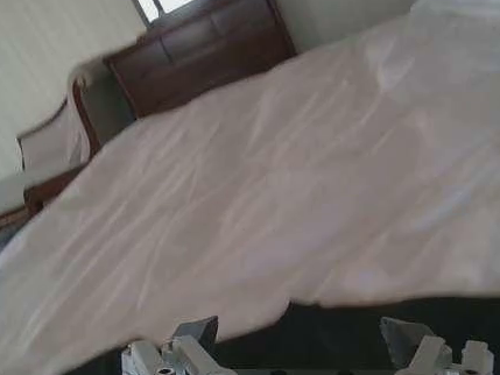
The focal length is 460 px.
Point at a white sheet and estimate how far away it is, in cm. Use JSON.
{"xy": [443, 151], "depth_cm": 54.5}
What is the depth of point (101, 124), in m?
2.86
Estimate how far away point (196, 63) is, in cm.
280.8
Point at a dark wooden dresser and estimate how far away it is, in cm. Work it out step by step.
Position in the image: (229, 36)
Edge pixels: (117, 81), (279, 15)
Size in pixels = √((279 − 117)² + (81 − 15)²) = 175 px
Actual size ≈ 109.1 cm
Distance = focal length × actual size ÷ size in pixels = 460 × 109.1 ÷ 175 = 286.8 cm
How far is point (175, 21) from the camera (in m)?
2.69
